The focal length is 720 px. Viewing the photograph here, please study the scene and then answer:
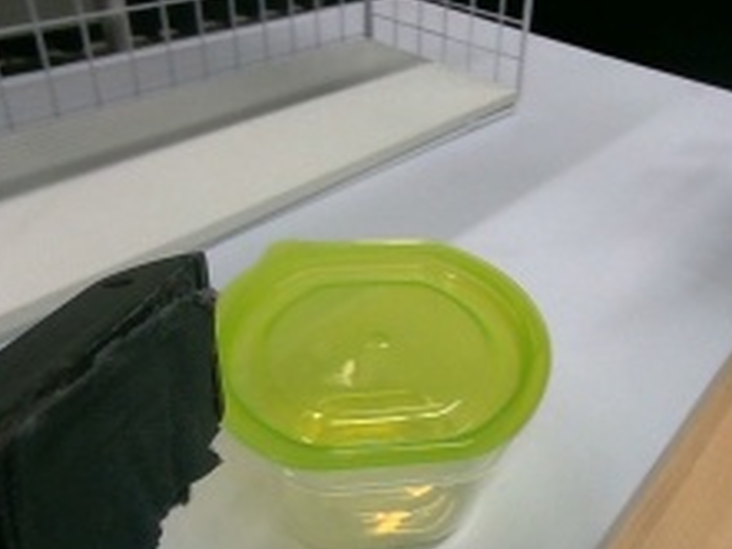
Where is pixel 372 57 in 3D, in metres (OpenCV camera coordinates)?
(0.007, -0.170, 0.570)

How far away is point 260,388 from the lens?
0.675 ft

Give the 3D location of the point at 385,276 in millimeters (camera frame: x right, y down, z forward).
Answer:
(8, 0, 250)

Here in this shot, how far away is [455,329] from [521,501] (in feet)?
0.22

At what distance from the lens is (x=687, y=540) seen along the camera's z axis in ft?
0.80

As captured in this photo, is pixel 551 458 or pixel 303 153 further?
pixel 303 153

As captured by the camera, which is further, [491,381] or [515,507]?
[515,507]

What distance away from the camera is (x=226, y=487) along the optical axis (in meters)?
0.25

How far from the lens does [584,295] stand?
0.34 metres

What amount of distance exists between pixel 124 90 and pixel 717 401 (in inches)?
16.56

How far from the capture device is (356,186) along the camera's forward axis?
0.42m

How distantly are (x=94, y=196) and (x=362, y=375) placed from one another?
22.9 centimetres

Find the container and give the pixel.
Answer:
(379,385)

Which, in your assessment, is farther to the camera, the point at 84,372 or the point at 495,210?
the point at 495,210

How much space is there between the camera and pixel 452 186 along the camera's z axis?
0.43m

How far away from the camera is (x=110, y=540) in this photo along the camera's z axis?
7.6 cm

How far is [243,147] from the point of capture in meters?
0.43

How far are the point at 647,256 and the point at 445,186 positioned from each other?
4.94 inches
